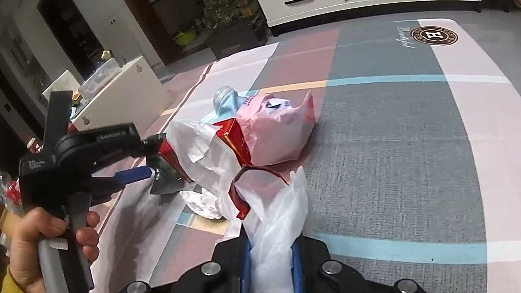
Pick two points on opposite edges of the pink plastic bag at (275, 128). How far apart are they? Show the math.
Actual size ≈ 6.0 cm
Endpoints: (272, 95), (280, 162)
Size in the image = √((280 − 272)² + (162 − 95)²) = 67 px
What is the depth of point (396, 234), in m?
0.154
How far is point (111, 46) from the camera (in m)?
2.487
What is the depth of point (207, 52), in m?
2.303
